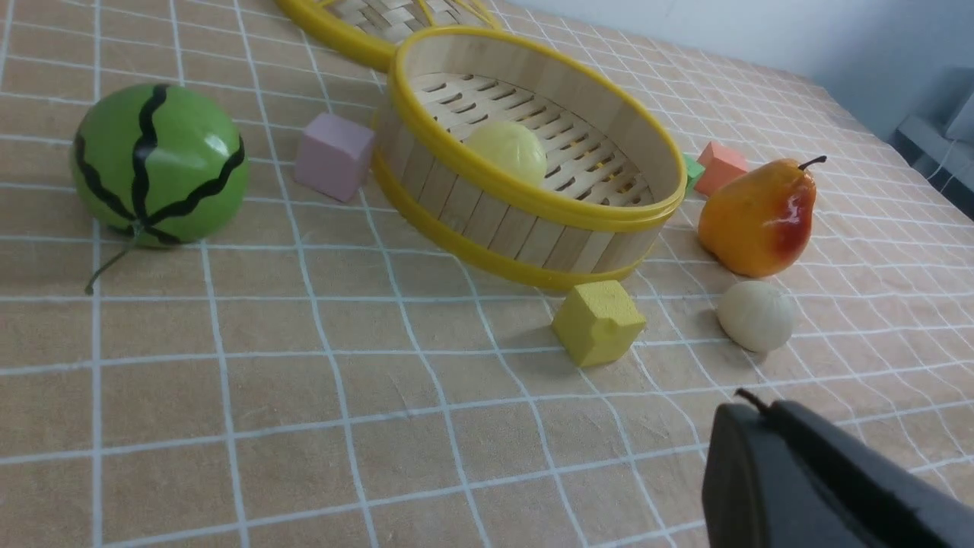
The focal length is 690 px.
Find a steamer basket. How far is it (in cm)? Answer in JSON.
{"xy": [563, 234], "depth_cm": 41.2}
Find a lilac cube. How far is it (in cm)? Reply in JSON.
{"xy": [336, 145], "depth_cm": 40.4}
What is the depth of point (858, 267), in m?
0.64
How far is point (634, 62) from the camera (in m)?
0.82
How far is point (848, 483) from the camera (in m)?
0.09
